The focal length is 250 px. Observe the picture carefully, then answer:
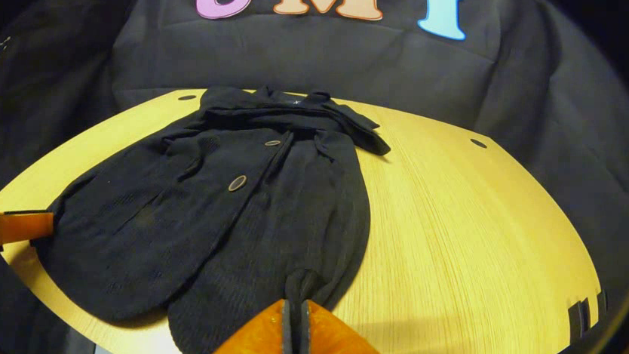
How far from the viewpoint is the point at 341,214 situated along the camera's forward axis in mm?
229

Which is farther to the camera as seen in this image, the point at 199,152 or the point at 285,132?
the point at 285,132

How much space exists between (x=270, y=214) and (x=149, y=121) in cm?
41.7

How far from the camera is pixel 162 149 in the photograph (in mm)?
295

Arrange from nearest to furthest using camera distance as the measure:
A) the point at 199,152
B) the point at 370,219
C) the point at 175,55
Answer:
the point at 370,219, the point at 199,152, the point at 175,55

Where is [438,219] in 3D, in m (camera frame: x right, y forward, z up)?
(0.143, 0.257, -0.047)

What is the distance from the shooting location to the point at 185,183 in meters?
0.243

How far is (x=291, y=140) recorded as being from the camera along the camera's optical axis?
1.143 ft

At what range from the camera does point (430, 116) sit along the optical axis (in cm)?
75.0

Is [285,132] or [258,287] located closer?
[258,287]

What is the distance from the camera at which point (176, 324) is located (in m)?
0.112

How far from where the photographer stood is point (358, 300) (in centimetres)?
15.7

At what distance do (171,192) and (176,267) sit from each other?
4.18 inches

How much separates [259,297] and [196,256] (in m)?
0.061

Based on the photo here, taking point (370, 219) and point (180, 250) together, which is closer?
point (180, 250)

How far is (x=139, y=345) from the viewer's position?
9.3cm

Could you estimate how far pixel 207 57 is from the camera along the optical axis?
0.773m

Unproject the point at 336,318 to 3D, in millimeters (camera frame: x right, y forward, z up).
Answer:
(14, 109, -82)

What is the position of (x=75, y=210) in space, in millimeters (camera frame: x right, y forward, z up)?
(-261, 176, -25)

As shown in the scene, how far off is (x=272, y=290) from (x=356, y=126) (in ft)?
0.956

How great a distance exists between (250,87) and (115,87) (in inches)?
28.24

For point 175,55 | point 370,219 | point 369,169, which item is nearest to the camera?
point 370,219

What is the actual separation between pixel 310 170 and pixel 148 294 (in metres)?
0.221
